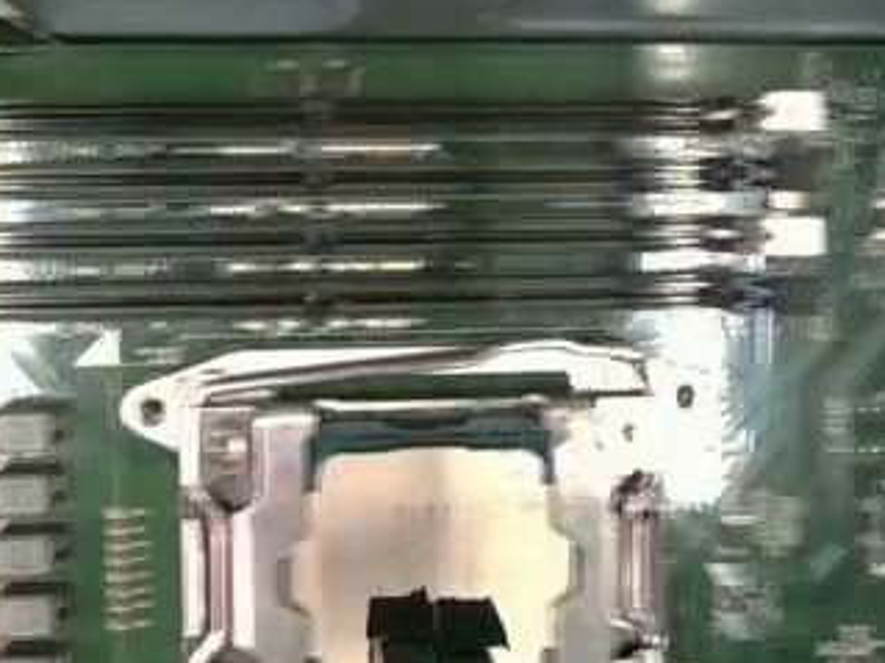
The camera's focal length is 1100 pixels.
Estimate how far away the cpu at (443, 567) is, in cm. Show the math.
Physical size: about 4.9 cm
Edge pixels: (288, 575), (571, 562)
Apparent size = sqrt((571 - 288)^2 + (575 - 562)^2) = 283 px
Depth = focal length * physical size / apparent size = 1100 * 4.9 / 283 = 19.0 cm
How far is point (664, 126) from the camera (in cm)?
19.7
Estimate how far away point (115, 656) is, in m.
0.193
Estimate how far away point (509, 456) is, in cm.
19.0
